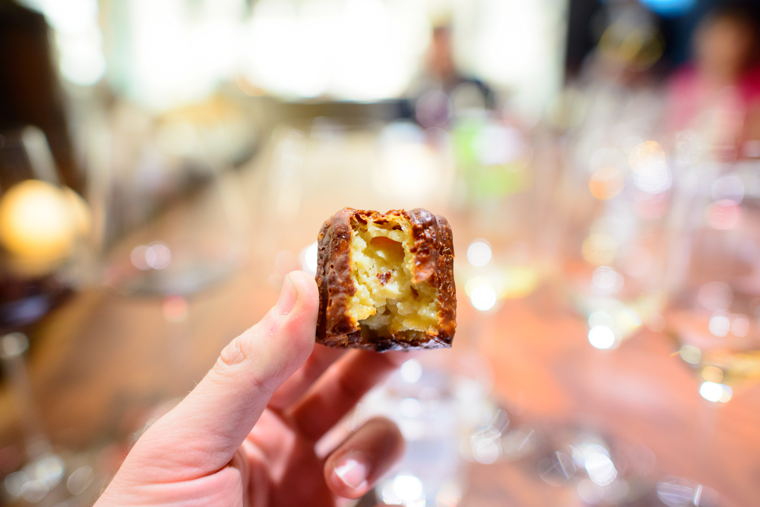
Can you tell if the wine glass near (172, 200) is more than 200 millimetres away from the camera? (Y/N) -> Y
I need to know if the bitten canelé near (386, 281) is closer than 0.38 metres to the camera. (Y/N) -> Y
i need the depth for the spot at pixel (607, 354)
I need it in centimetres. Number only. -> 30.2
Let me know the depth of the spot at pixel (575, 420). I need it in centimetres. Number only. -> 27.5
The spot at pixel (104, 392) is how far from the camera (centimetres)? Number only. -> 29.4
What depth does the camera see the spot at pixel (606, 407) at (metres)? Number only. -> 0.281
